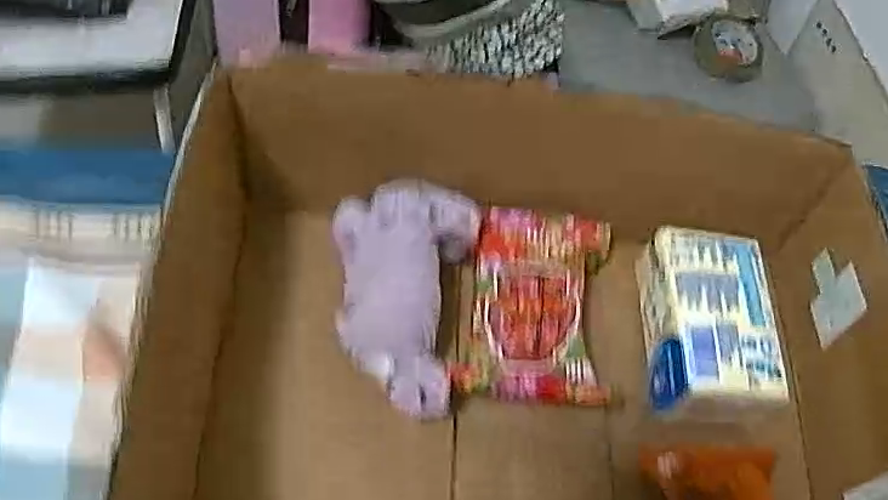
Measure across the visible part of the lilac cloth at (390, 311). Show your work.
True size ≈ 11.1 cm
Edge pixels: (378, 383), (413, 180)
Apparent size = √((413 - 378)² + (383 - 180)²) = 206 px
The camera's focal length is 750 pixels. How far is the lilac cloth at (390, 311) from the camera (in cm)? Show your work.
Depth = focal length · true size / apparent size = 750 · 11.1 / 206 = 40.4 cm
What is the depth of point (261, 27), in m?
1.05
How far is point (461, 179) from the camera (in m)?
0.41
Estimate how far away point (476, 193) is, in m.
0.41
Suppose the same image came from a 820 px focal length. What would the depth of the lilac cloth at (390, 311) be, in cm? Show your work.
Depth = focal length · true size / apparent size = 820 · 11.1 / 206 = 44.2 cm
